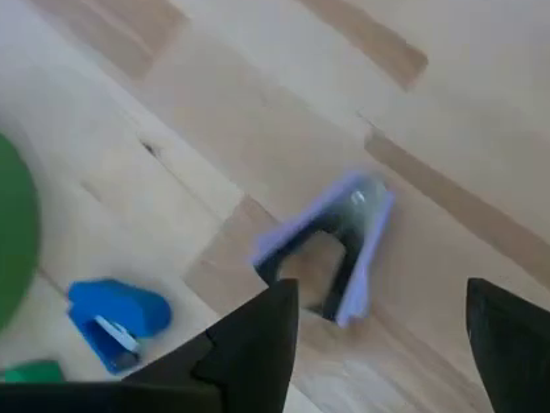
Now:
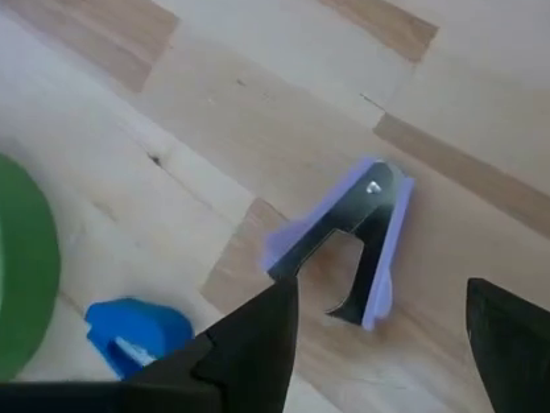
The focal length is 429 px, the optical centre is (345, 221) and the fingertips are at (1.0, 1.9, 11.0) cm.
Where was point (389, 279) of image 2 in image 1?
[366, 281]
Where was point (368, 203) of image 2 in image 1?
[352, 211]
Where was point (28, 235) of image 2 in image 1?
[12, 209]
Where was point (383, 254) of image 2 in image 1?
[360, 258]
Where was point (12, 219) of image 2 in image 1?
out of view
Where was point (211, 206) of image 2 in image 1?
[201, 199]
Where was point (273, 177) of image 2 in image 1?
[264, 178]
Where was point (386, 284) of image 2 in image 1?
[362, 287]
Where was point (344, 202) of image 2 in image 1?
[331, 208]
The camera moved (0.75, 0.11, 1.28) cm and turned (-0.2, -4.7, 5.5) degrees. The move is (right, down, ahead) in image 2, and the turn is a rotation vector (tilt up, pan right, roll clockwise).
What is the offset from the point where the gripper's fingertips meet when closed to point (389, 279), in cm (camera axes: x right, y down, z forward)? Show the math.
Same point in image 1: (366, 281)
Lens distortion: small
With the camera's turn undone = (366, 281) rotated by (0.2, 4.7, -5.5) degrees = (407, 276)
Disparity in x = 407 − 389 = 18 px
Pixels from centre = 407 − 345 = 62 px
Depth = (focal length × move right − pixels from centre × move ahead) / disparity = (429 × 0.75 − 62 × 1.28) / 18 = (321.75 − 79.36) / 18 = 242.39 / 18 = 13.5 cm
Right of the camera = (x − centre x) × depth / focal length = (389 − 345) × 13.5 / 429 = 1.4 cm
Down from the camera = (y − centre y) × depth / focal length = (279 − 221) × 13.5 / 429 = 1.8 cm
From the fingertips = (right, down, depth) − fingertips = (1.4, 1.8, 13.5) − (1.0, 1.9, 11.0) = (0.4, -0.1, 2.5) cm
If I closed now, would that point be between the fingertips? no
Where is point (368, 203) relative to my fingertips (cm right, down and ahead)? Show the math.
Same point in image 1: (352, 211)
Lens distortion: small
With the camera's turn undone = (352, 211) rotated by (0.2, 4.7, -5.5) degrees = (386, 207)
Disparity in x = 386 − 368 = 18 px
Pixels from centre = 386 − 345 = 41 px
Depth = (focal length × move right − pixels from centre × move ahead) / disparity = (429 × 0.75 − 41 × 1.28) / 18 = (321.75 − 52.48) / 18 = 269.27 / 18 = 15.0 cm
Right of the camera = (x − centre x) × depth / focal length = (368 − 345) × 15.0 / 429 = 0.8 cm
Down from the camera = (y − centre y) × depth / focal length = (203 − 221) × 15.0 / 429 = -0.6 cm
From the fingertips = (right, down, depth) − fingertips = (0.8, -0.6, 15.0) − (1.0, 1.9, 11.0) = (-0.2, -2.5, 4.0) cm
If I closed now, would that point be between the fingertips? no
